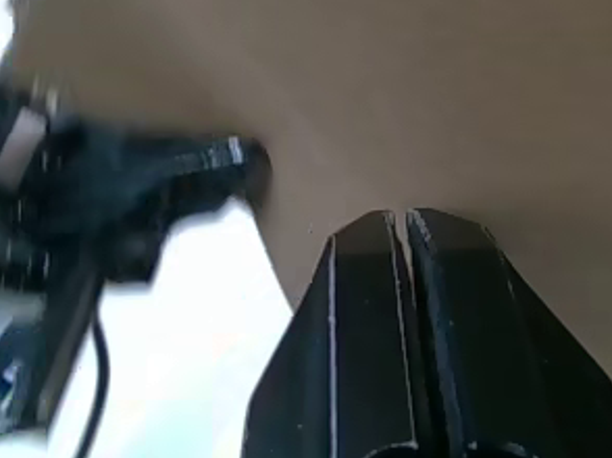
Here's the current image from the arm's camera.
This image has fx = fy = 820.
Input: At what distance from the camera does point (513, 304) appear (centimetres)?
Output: 7.2
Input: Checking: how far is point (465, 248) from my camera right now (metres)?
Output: 0.079
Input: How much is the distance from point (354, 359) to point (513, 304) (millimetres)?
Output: 15
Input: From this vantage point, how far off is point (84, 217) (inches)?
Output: 8.2
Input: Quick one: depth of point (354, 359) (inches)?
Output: 2.7
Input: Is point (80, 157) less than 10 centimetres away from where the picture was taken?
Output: No
